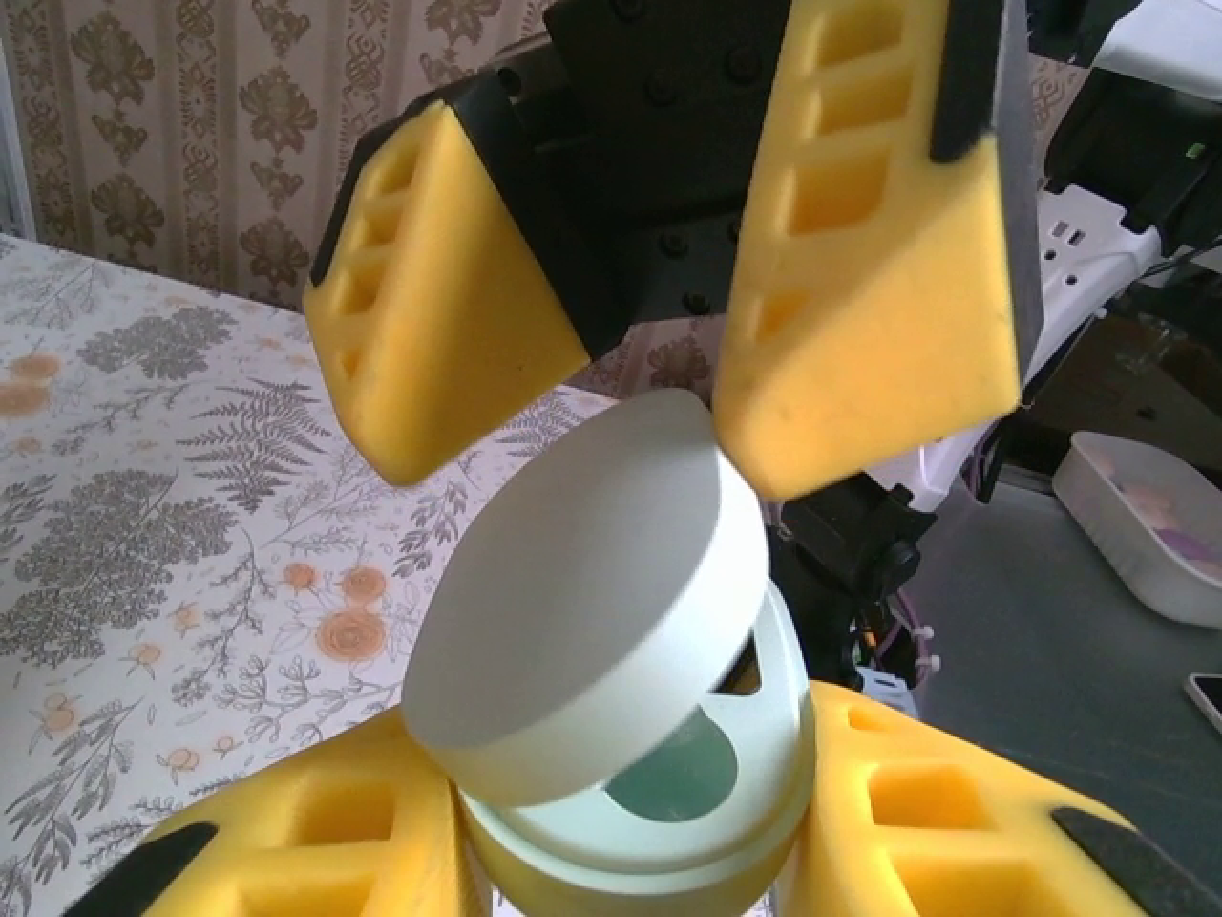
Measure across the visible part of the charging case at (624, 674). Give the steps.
Real size ≈ 4.2 cm
Edge pixels: (412, 734), (791, 627)
Size in the image = √((791 - 412)² + (734 - 627)²) = 394 px
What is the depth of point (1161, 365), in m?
1.502
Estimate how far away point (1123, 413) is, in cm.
122.2
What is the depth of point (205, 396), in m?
0.572
